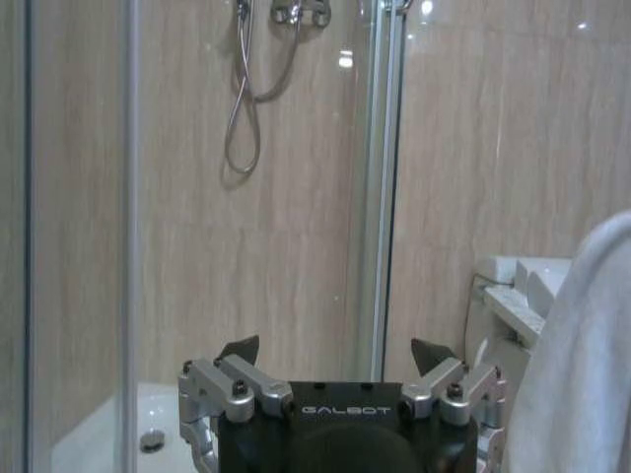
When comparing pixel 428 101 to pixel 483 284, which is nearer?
pixel 483 284

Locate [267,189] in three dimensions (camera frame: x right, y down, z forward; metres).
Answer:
(-0.195, -0.133, 1.155)

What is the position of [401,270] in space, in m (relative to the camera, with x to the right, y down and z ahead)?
(0.294, 0.088, 1.178)

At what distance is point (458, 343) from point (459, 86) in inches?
28.10

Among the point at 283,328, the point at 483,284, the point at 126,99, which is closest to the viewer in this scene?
the point at 126,99

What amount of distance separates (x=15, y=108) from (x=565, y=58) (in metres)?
1.549

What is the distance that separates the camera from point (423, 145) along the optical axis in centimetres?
117.4

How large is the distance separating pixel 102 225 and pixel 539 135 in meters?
1.545

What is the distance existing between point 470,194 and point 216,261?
94.9 cm

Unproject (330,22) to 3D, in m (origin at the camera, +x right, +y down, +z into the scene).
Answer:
(0.032, -0.587, 1.155)

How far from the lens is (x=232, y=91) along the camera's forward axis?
1144 mm

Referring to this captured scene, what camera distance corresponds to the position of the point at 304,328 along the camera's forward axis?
1172 millimetres

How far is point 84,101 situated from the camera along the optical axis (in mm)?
910

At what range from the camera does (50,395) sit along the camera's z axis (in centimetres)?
37.1

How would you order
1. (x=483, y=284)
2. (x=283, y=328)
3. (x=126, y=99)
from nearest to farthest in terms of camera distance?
(x=126, y=99), (x=483, y=284), (x=283, y=328)

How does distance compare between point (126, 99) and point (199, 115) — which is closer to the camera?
point (126, 99)

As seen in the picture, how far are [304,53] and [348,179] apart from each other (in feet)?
1.233

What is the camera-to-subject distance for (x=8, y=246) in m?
0.360

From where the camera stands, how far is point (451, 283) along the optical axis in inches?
46.55

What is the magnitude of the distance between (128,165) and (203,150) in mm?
797

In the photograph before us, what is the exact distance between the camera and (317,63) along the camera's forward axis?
1153 mm

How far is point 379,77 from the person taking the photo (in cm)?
79.4

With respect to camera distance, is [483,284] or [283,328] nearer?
[483,284]
